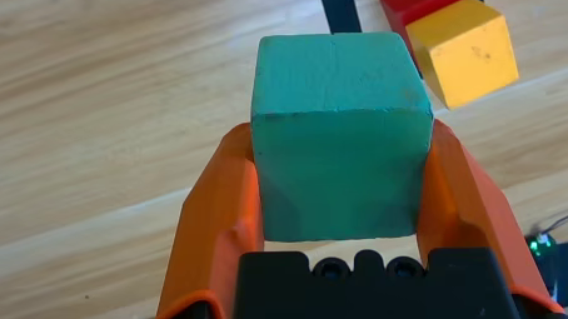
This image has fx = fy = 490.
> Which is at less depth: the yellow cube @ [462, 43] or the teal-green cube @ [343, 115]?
Of the yellow cube @ [462, 43] and the teal-green cube @ [343, 115], nearest the camera position is the teal-green cube.
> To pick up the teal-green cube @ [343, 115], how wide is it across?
The width of the teal-green cube @ [343, 115] is 4.0 centimeters.
